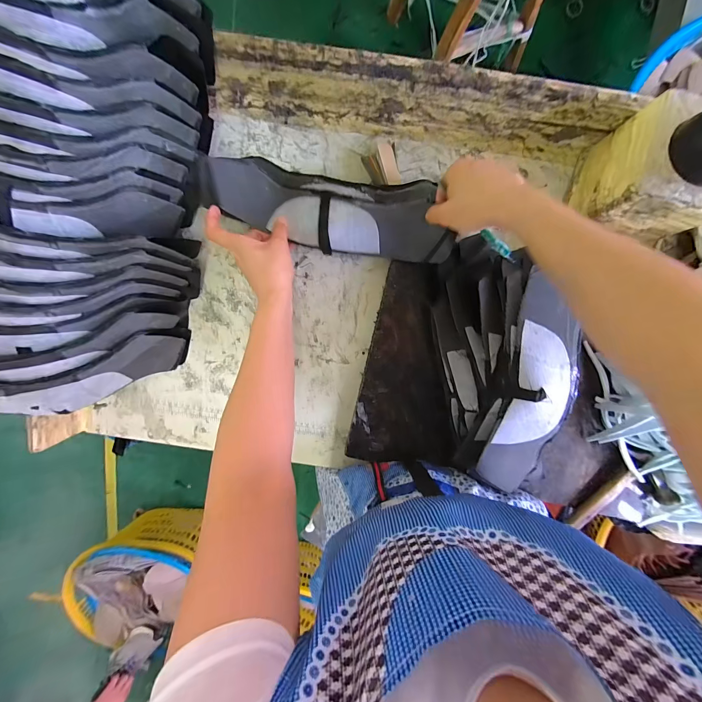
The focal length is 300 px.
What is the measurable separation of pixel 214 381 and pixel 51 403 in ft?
0.649

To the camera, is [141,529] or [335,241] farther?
[141,529]

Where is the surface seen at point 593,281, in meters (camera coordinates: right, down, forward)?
(0.196, -0.056, 0.240)

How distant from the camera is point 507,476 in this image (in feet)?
1.329

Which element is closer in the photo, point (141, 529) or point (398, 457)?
point (398, 457)

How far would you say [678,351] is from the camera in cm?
19.8

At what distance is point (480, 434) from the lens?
37.7cm

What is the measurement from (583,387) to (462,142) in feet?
1.324

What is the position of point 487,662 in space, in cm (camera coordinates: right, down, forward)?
(7.4, 16.8, 16.1)

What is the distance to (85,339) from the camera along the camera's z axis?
39.1 centimetres

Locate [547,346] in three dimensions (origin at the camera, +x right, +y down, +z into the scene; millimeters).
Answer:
(217, -5, 330)

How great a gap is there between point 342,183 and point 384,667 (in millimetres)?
464

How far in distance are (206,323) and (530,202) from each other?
1.455 ft

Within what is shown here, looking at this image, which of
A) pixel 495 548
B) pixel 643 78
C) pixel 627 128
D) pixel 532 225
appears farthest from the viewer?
pixel 643 78

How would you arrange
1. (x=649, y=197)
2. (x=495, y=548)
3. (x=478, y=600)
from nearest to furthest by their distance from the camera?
(x=478, y=600), (x=495, y=548), (x=649, y=197)

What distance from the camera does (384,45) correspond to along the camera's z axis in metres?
1.103

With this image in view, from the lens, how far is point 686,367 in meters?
0.196

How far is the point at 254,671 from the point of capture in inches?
6.31

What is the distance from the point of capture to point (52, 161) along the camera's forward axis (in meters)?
0.329

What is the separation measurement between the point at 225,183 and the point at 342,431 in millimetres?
398

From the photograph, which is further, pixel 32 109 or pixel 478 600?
pixel 32 109

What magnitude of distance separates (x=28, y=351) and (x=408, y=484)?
51.1cm

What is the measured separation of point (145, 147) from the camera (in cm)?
35.7
